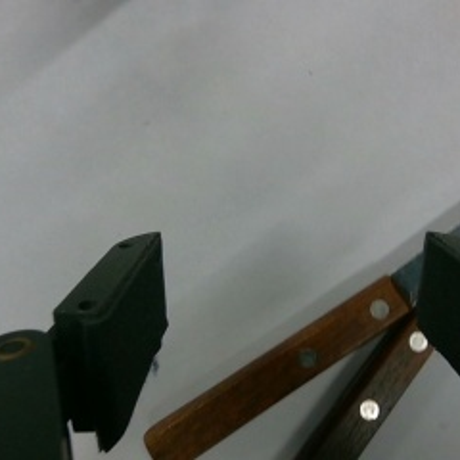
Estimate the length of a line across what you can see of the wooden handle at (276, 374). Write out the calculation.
Actual size: about 1.4 cm
Endpoints: (263, 354), (288, 393)
Size in the image = sqrt((288 - 263)^2 + (393 - 354)^2) = 46 px
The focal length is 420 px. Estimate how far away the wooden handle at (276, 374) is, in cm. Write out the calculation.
Depth = focal length * actual size / size in the image = 420 * 1.4 / 46 = 12.8 cm
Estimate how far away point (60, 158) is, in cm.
14.8
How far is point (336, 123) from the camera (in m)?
0.143
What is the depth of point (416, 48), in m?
0.142
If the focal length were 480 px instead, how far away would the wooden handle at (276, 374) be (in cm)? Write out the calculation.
Depth = focal length * actual size / size in the image = 480 * 1.4 / 46 = 14.6 cm
